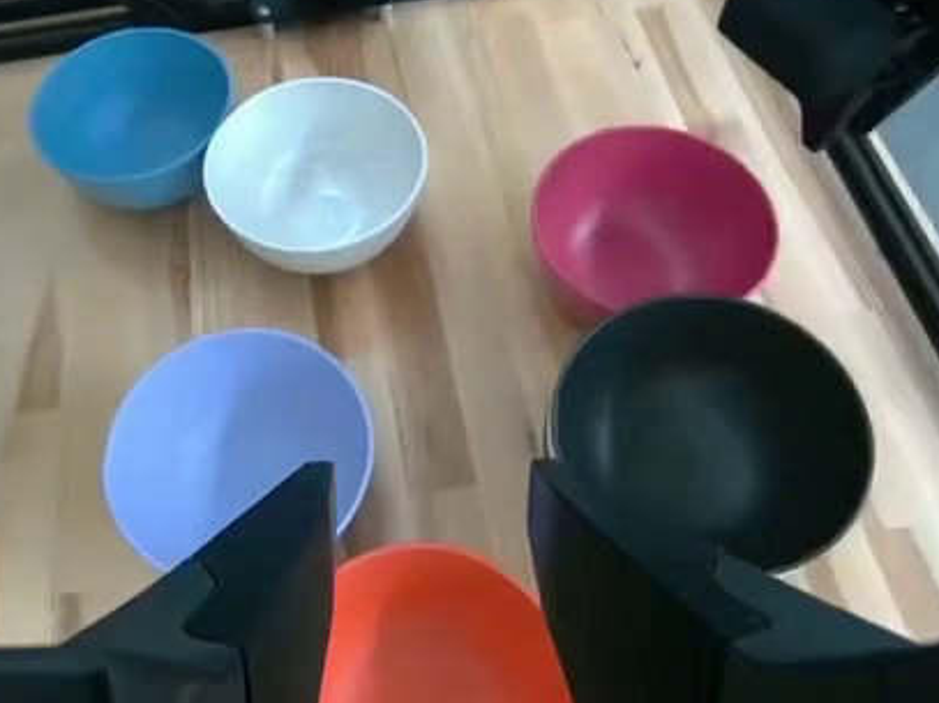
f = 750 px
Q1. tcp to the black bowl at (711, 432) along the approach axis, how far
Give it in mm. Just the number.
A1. 294

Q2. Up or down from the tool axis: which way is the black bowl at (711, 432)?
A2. down

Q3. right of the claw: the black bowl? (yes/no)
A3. Yes.

